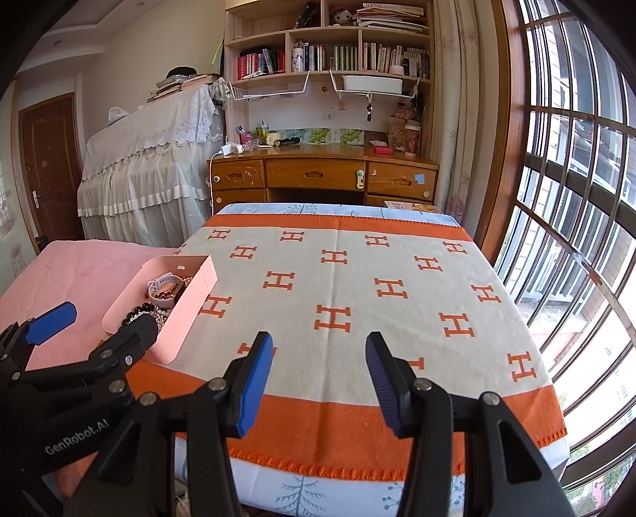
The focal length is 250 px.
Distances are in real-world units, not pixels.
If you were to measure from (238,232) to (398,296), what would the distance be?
14.48 inches

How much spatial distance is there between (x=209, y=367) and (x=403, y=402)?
0.247 metres

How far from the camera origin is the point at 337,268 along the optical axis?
40.6cm

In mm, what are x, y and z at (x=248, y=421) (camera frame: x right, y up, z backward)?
(-24, -51, -71)

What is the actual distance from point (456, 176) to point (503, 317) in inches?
34.74

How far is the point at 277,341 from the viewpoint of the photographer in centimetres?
28.4

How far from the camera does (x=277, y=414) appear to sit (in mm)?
208

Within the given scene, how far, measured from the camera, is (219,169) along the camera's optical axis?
3.673 ft

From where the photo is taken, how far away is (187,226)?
48.98 inches

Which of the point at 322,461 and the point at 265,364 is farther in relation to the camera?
the point at 322,461

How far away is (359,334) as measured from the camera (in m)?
0.291

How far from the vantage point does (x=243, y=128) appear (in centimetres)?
130.3

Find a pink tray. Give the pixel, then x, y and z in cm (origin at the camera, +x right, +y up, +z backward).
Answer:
[198,296], at (-17.5, -3.3, -32.4)

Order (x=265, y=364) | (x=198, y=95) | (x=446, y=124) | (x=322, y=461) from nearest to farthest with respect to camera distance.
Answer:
(x=265, y=364), (x=322, y=461), (x=446, y=124), (x=198, y=95)

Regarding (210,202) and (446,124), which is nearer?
(446,124)

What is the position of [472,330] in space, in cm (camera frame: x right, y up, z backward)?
(21.2, -7.7, -28.2)

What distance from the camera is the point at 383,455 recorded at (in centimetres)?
17.0

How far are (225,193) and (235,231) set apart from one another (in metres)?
0.821
